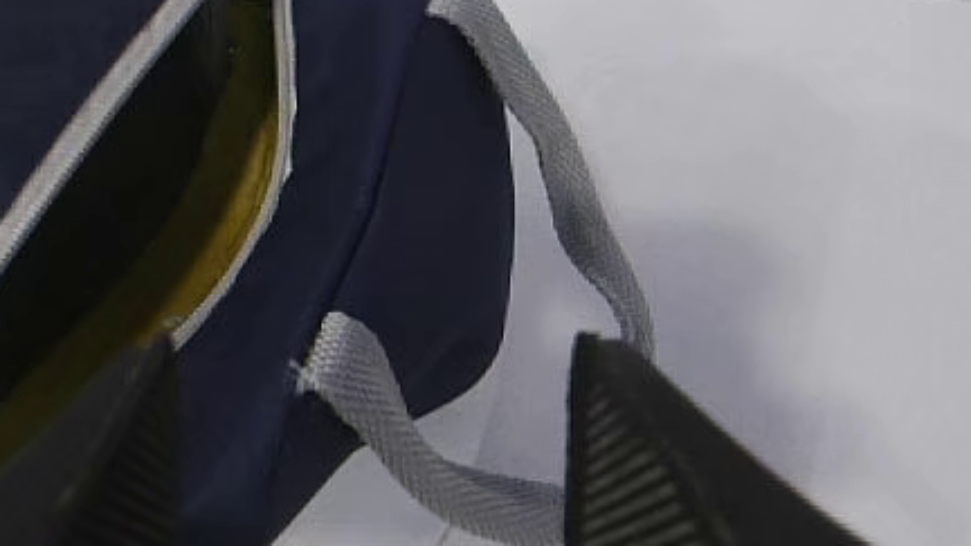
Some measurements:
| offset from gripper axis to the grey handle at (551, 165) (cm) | 5.6 to the right and 5.2 down |
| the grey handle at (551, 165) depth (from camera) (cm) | 31.3 |
